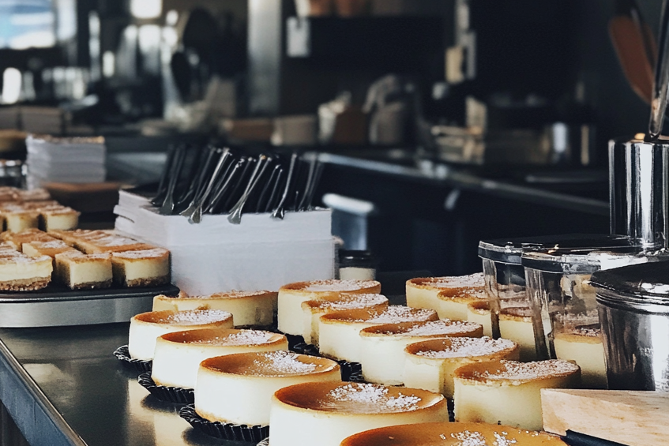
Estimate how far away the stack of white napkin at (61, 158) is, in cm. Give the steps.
Endpoints: (26, 161), (105, 161)
Real span ~ 22.1 cm
Apparent span = 105 - 26 = 79 px
Focal length ~ 1250 px
Depth = focal length * real span / apparent span = 1250 * 22.1 / 79 = 349.7 cm
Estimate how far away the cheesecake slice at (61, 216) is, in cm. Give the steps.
Endpoints: (39, 219), (79, 215)
Real span ~ 7.9 cm
Apparent span = sqrt((79 - 39)**2 + (219 - 215)**2) = 40 px
Depth = focal length * real span / apparent span = 1250 * 7.9 / 40 = 246.9 cm
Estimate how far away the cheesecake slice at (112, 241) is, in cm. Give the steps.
Endpoints: (73, 244), (151, 246)
Real span ~ 12.9 cm
Apparent span = sqrt((151 - 73)**2 + (246 - 244)**2) = 78 px
Depth = focal length * real span / apparent span = 1250 * 12.9 / 78 = 206.7 cm
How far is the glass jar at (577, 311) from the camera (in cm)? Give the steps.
Endpoints: (595, 235), (595, 388)
Real span ~ 14.7 cm
Apparent span = 388 - 235 = 153 px
Depth = focal length * real span / apparent span = 1250 * 14.7 / 153 = 120.1 cm
